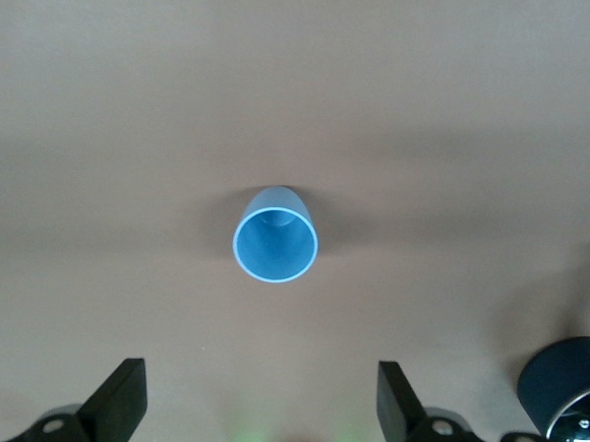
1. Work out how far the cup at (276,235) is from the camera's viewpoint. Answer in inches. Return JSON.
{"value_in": 17.8}
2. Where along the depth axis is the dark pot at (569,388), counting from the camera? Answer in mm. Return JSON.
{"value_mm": 481}
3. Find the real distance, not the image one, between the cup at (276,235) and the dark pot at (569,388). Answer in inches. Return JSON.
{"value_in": 16.1}
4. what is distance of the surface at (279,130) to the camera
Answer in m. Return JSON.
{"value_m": 0.427}
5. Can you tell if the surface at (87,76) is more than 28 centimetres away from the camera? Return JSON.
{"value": true}
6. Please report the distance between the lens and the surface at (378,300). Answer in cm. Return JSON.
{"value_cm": 51.4}
